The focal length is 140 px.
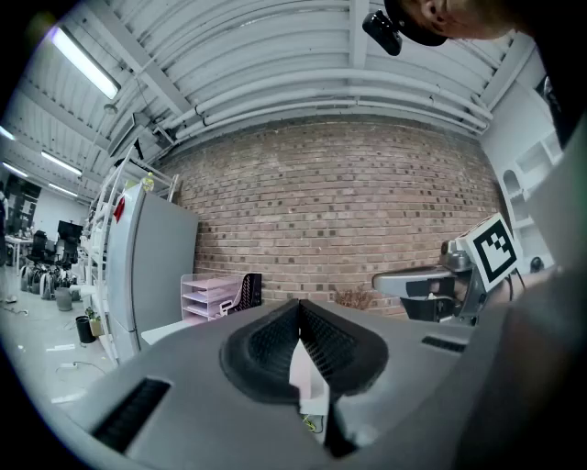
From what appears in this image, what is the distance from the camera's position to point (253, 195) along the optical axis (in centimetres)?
105.1

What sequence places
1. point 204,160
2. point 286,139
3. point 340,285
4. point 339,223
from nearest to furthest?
1. point 340,285
2. point 339,223
3. point 286,139
4. point 204,160

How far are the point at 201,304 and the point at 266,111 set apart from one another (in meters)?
1.65

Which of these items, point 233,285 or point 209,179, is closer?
point 233,285

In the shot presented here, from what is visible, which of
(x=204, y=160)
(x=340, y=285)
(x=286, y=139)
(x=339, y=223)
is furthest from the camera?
(x=204, y=160)

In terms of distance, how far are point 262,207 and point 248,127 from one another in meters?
1.04

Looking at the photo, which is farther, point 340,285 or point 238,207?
point 238,207

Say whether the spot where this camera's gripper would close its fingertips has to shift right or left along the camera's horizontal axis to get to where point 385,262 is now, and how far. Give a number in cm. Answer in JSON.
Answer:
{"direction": "right", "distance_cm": 57.9}

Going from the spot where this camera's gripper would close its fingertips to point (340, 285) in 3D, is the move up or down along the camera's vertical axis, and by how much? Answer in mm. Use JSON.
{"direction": "down", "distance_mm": 281}

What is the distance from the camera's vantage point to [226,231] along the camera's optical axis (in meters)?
1.03

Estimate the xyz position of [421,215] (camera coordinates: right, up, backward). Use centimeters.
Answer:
(92.6, 12.5, -80.5)

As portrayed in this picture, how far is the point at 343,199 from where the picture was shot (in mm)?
925

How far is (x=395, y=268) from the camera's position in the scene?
776 millimetres

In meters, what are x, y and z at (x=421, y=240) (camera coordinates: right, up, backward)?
(0.887, -0.061, -0.774)

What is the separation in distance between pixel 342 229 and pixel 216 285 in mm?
846

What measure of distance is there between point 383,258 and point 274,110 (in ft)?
5.03

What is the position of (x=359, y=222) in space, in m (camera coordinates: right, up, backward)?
(0.433, 0.065, -0.875)

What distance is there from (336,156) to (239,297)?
1230mm

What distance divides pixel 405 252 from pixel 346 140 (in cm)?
100.2

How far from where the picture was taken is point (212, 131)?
4.508 feet

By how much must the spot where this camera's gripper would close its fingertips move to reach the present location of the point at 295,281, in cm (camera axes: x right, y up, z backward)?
(-0.5, -26.7, -76.0)

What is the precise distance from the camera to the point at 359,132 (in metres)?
1.02

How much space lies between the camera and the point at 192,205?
1157mm

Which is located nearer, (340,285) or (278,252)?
(340,285)

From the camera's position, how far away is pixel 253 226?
1.00 meters

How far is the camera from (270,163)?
1.09m

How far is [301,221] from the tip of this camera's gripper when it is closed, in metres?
0.84
